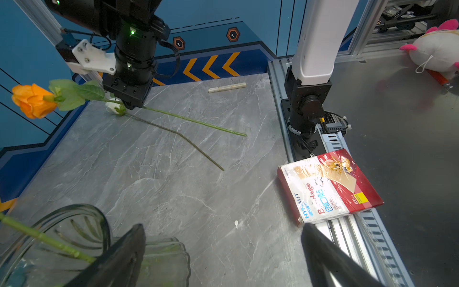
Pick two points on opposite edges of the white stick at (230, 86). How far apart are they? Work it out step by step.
Physical size ~ 13.3 cm
Endpoints: (207, 91), (246, 84)
Size in pixels = sqrt((246 - 207)**2 + (91 - 84)**2) = 40 px
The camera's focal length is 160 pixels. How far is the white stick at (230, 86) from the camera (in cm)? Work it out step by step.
Depth = focal length * physical size / size in pixels = 160 * 13.3 / 40 = 53.2 cm
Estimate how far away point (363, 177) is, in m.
0.282
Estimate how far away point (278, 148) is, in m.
0.399
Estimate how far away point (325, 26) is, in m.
0.229
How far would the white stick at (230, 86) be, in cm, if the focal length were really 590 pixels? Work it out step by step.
Depth = focal length * physical size / size in pixels = 590 * 13.3 / 40 = 196.2 cm
